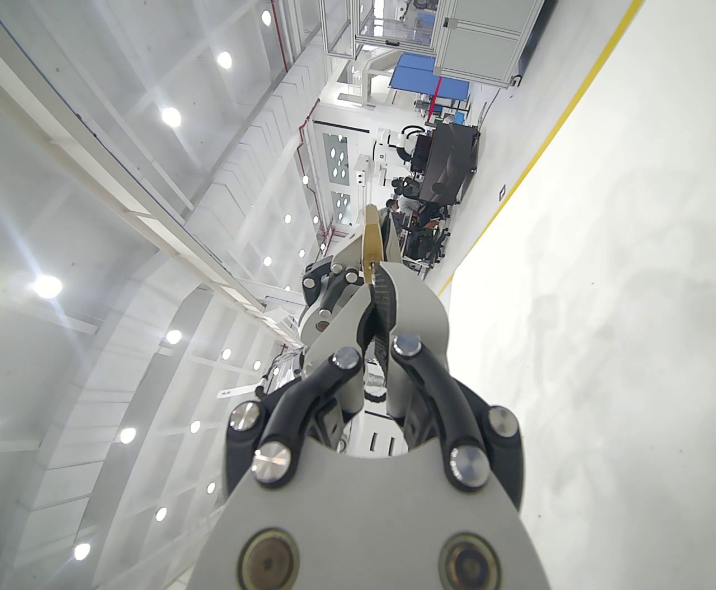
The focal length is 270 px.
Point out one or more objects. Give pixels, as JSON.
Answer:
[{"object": "key", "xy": [370, 266]}]

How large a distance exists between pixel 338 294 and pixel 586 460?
264 mm

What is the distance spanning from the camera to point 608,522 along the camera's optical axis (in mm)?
176

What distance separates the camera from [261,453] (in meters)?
0.069

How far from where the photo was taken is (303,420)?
0.260 ft

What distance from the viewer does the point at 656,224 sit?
0.203 m

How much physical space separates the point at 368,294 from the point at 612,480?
249mm

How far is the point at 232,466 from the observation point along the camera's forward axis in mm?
73

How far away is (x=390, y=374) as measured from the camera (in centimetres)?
10.6

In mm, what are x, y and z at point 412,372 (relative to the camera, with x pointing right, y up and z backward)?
(18, -33, -93)

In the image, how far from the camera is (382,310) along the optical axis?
0.127m

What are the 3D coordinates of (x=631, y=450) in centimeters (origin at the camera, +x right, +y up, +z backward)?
(20.3, -13.0, -18.0)

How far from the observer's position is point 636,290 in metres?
0.210
